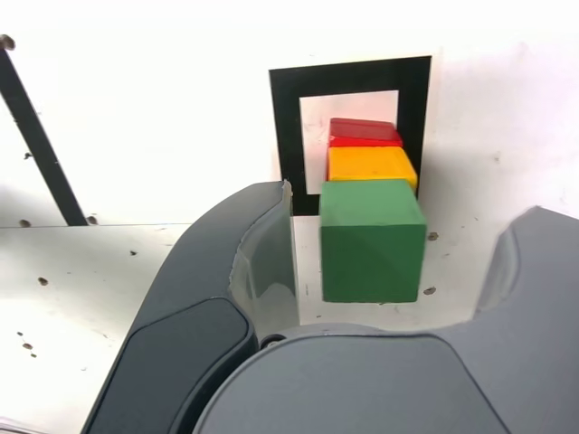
Give me the range from the camera to the yellow cube at (368, 165). Use a full sentence. Answer: The camera depth at the yellow cube at (368, 165) is 0.179 m.
depth of the spot at (40, 81)
Use a full sentence. Answer: Along the camera's viewing axis, the spot at (40, 81) is 0.238 m out.
Need to know if the spot at (393, 169) is further from the camera than the spot at (178, 47). Yes or no? Answer: no
is the spot at (94, 196) nearer to camera compared to the spot at (308, 24)
Yes or no? Answer: no
Give the depth of the red cube at (363, 132) relative to the camera. Use a full sentence. Answer: Along the camera's viewing axis, the red cube at (363, 132) is 0.209 m out.
Please compute the straight-line distance between the yellow cube at (368, 165) and the red cube at (363, 132). Use a full sentence. Answer: Going straight from the yellow cube at (368, 165) to the red cube at (363, 132) covers 0.039 m.
Given 0.4 m, is the spot at (111, 100) nearer the camera than that? Yes or no? Answer: yes
